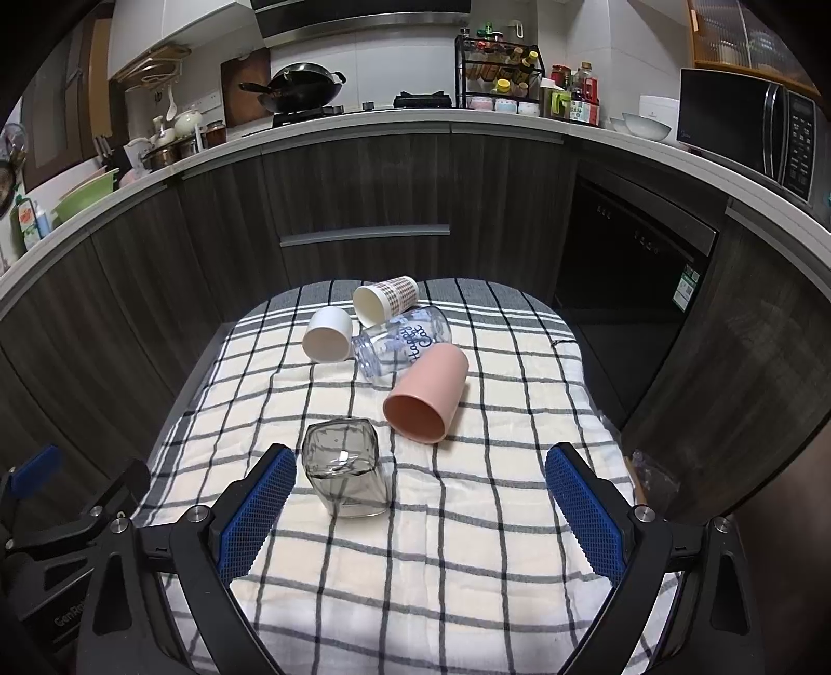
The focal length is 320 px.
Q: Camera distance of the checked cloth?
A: The distance from the camera to the checked cloth comes out to 23 centimetres.
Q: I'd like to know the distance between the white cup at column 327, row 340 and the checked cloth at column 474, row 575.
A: distance from the white cup at column 327, row 340 to the checked cloth at column 474, row 575 is roughly 33 centimetres
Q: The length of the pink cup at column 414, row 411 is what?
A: Based on the photo, the length of the pink cup at column 414, row 411 is estimated at 12 centimetres.
